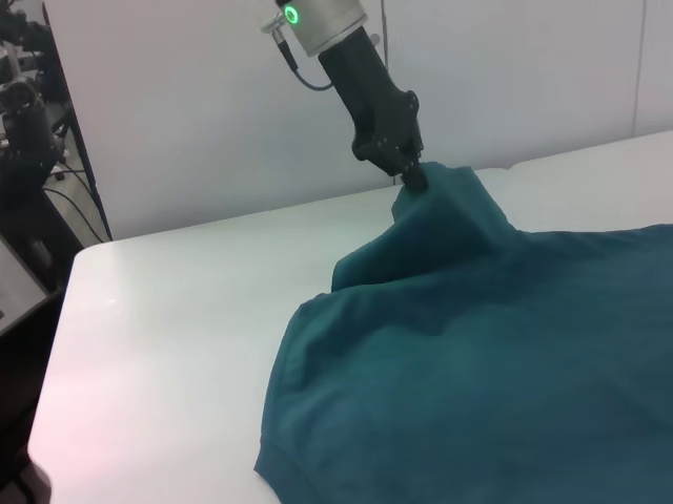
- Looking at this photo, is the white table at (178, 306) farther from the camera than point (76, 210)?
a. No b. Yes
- a.
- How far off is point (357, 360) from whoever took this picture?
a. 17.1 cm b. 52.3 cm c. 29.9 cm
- b.
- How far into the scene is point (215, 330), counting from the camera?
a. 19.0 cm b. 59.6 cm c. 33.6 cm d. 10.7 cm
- b.
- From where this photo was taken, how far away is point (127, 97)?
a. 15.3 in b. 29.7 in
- b.
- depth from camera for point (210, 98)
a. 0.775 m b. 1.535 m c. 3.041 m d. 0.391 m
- a.
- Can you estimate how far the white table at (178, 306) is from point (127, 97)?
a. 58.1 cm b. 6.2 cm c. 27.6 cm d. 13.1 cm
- c.
